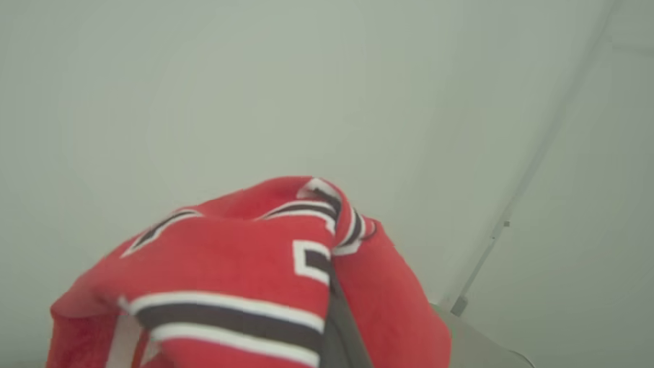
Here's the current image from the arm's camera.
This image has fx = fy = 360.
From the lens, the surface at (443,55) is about 0.583 m away.
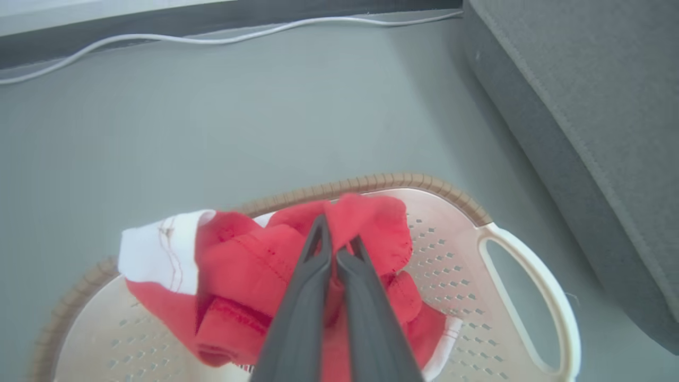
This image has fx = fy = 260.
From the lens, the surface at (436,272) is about 0.247 m away.
